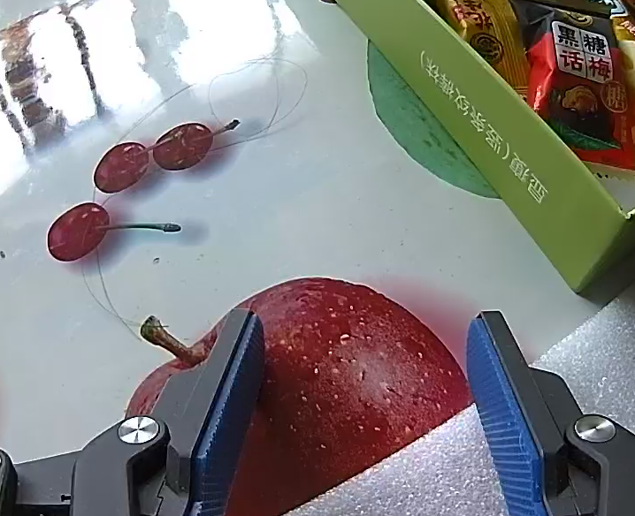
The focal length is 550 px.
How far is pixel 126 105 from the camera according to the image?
0.174m

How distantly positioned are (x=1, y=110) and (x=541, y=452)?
0.205 metres

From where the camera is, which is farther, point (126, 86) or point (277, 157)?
point (126, 86)

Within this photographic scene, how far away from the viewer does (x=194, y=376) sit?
97mm

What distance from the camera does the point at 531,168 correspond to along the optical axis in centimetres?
12.6

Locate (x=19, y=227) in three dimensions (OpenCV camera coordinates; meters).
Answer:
(-0.093, -0.007, 0.150)

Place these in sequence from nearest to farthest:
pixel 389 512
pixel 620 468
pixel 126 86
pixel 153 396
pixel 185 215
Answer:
pixel 620 468 → pixel 389 512 → pixel 153 396 → pixel 185 215 → pixel 126 86

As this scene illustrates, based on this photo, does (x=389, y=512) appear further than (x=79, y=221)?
No

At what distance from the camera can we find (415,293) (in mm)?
135

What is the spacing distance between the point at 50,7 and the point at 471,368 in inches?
9.15

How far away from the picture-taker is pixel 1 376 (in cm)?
12.7

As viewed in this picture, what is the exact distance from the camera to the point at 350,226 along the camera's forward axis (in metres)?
0.145

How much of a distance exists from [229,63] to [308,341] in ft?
0.349

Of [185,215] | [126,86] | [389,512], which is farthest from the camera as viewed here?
[126,86]

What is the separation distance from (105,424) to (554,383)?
0.328ft

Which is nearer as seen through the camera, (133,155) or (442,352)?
(442,352)

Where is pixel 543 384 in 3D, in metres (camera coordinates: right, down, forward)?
(0.040, 0.024, 0.090)

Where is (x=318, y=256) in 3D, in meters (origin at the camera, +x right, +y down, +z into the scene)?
(0.000, 0.000, 0.141)

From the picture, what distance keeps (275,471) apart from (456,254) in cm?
7.1

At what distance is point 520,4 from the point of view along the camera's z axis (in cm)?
15.0

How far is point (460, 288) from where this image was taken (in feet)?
0.441

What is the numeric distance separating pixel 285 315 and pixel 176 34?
125mm

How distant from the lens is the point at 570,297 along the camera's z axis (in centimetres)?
13.1
